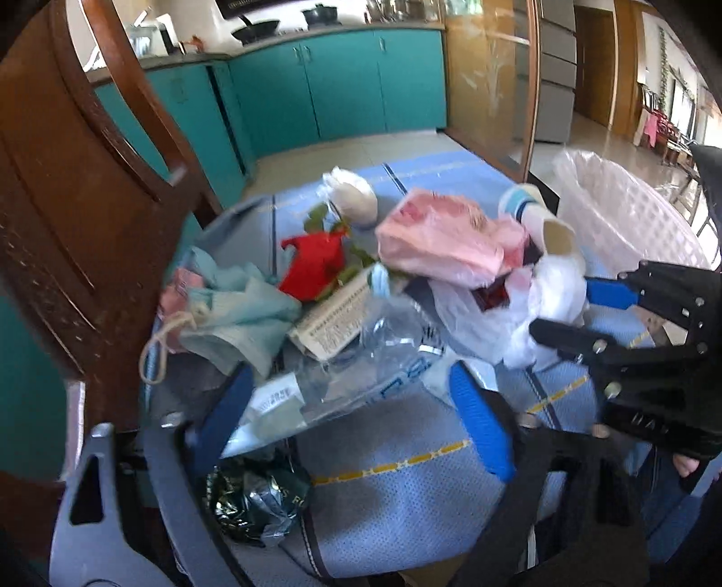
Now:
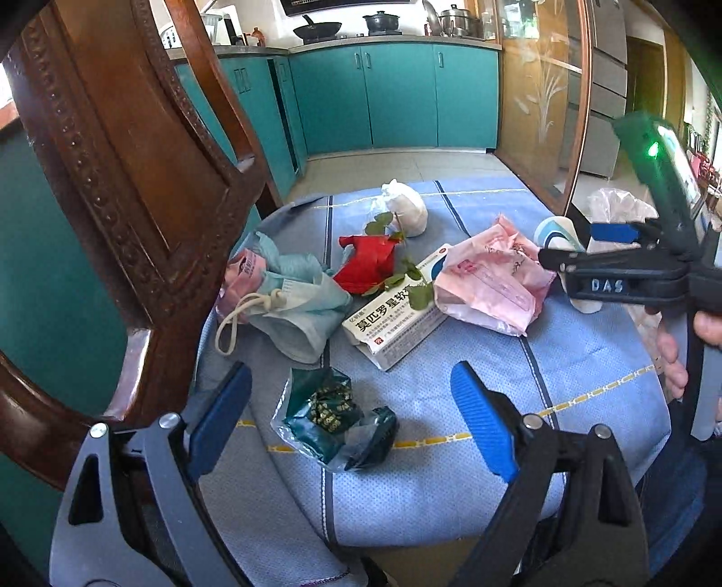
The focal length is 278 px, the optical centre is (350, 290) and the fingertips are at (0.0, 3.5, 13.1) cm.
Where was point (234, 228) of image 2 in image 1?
[166, 247]
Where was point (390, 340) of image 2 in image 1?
[345, 342]
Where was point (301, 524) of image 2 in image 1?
[286, 565]
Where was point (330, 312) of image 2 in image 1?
[271, 321]
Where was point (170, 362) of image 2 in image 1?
[110, 410]
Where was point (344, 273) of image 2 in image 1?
[290, 278]
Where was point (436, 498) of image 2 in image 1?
[430, 521]
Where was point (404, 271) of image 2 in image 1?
[358, 263]
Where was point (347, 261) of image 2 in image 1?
[291, 264]
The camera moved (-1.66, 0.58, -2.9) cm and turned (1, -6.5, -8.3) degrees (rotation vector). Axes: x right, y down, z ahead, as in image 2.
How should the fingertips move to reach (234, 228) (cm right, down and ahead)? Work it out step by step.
Same point in image 1: (166, 247)
Lens distortion: too large to triangulate
Estimated depth ~ 24.8 cm
Right of the camera ~ -11.2 cm
Down from the camera ~ -6.0 cm
Offset = (right, down, depth) - fingertips = (-11.2, -6.0, 24.8) - (0.0, 3.5, 13.1) = (-11.2, -9.5, 11.7) cm
Would the fingertips close on that exact spot? no
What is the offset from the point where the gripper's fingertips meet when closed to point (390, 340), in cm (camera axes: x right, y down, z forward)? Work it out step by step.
Same point in image 1: (345, 342)
Lens distortion: small
With the camera's turn undone = (345, 342) rotated by (-1, 6.5, 8.3) degrees = (369, 348)
Disparity in x = 369 - 390 = -21 px
Pixels from centre = 369 - 350 = 19 px
Depth = (focal length * move right - pixels from centre * move ahead) / disparity = (278 * (-1.66) - 19 * (-2.9)) / (-21) = (-461.48 - (-55.1)) / (-21) = -406.38 / (-21) = 19.4 cm
Right of the camera = (x - centre x) * depth / focal length = (390 - 350) * 19.4 / 278 = 2.8 cm
Down from the camera = (y - centre y) * depth / focal length = (340 - 290) * 19.4 / 278 = 3.5 cm
Offset = (right, down, depth) - fingertips = (2.8, 3.5, 19.4) - (0.0, 3.5, 13.1) = (2.8, 0.0, 6.3) cm
Would the fingertips close on that exact spot? no
